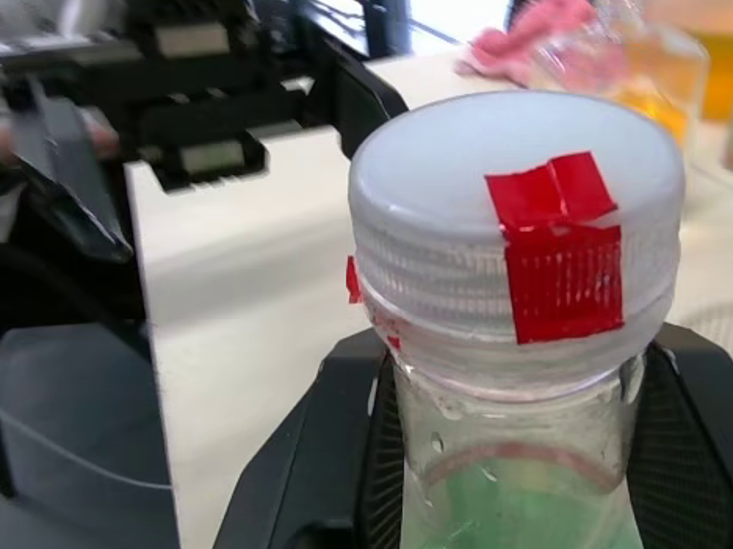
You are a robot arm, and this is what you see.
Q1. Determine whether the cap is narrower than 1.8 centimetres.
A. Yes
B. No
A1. B

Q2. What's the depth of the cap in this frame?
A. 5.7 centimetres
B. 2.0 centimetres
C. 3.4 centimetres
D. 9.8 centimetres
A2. A

